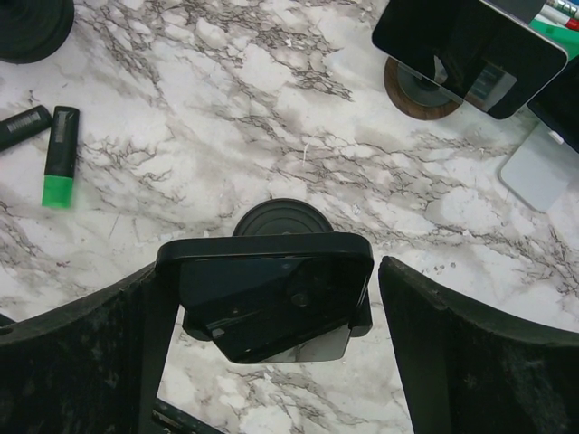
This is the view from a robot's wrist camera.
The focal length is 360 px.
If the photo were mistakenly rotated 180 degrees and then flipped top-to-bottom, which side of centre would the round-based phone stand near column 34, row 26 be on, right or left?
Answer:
Right.
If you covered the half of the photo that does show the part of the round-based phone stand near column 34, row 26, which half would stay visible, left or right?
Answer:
Right.
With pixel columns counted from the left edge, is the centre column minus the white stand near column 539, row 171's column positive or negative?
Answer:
Negative.
